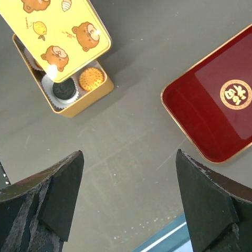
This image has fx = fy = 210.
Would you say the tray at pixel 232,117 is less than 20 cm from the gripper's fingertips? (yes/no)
no
